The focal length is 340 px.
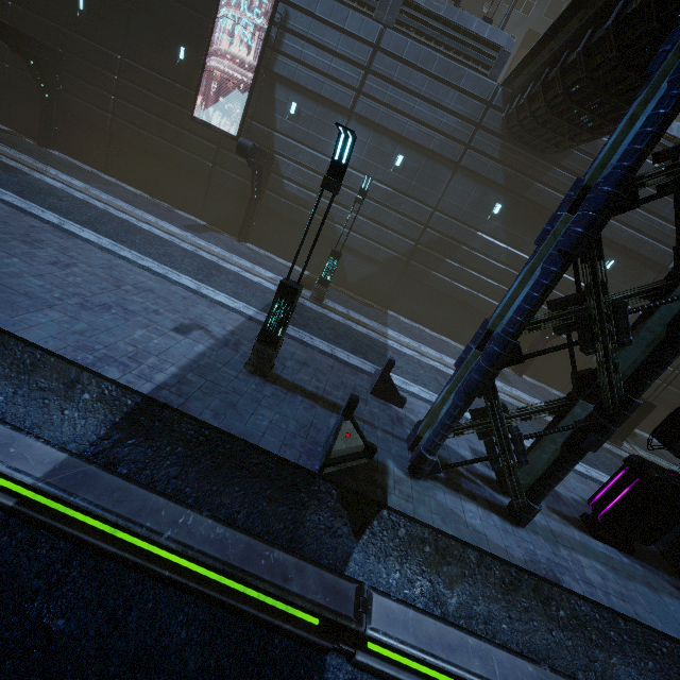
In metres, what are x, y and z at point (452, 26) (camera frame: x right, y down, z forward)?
(5.15, -14.41, 15.61)

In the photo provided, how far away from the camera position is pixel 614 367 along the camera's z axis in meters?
6.22

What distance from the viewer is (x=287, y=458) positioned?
651 centimetres

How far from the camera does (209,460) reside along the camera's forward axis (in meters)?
6.36

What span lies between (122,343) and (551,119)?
1614 centimetres

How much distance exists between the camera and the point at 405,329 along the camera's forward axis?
1802 centimetres

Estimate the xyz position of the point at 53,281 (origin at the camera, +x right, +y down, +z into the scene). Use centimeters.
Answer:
(-700, -144, 831)

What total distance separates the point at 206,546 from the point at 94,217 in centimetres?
1358

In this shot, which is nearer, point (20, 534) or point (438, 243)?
point (20, 534)

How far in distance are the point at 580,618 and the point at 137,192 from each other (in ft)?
80.7

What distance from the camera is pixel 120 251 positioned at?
37.6 ft

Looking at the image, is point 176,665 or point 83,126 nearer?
point 176,665

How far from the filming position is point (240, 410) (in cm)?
712

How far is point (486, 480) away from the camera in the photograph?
876cm

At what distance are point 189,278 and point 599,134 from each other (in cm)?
1540

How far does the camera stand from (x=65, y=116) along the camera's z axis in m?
19.0

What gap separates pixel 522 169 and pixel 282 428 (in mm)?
17445

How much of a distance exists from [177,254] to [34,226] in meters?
4.25

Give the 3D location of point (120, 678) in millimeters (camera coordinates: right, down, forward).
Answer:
(-2550, 3933, 3951)

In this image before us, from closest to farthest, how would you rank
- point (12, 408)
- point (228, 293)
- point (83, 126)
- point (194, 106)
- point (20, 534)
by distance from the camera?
point (20, 534), point (12, 408), point (228, 293), point (194, 106), point (83, 126)

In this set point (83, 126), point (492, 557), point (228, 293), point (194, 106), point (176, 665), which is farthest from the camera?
point (83, 126)

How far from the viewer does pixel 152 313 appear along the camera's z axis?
8.91 meters

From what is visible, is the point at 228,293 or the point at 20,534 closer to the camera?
the point at 20,534
